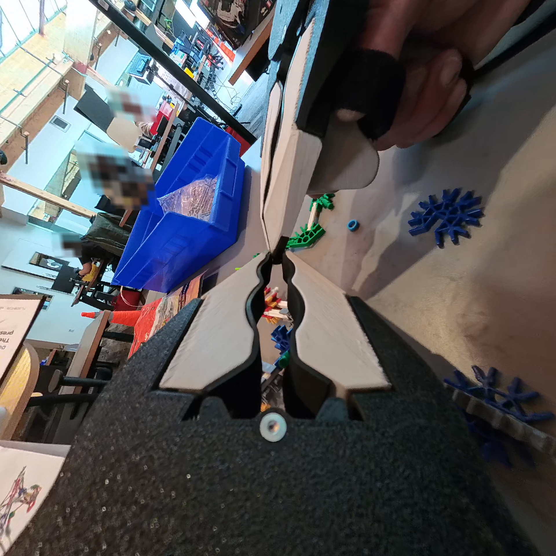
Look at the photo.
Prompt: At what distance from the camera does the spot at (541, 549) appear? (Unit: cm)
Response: The estimated depth of the spot at (541, 549) from the camera is 8.4 cm.

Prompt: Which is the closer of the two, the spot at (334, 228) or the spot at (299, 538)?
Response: Of the spot at (334, 228) and the spot at (299, 538), the one in front from the camera's view is the spot at (299, 538).

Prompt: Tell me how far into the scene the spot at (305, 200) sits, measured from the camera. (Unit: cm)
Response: The z-distance from the camera to the spot at (305, 200) is 26.3 cm.

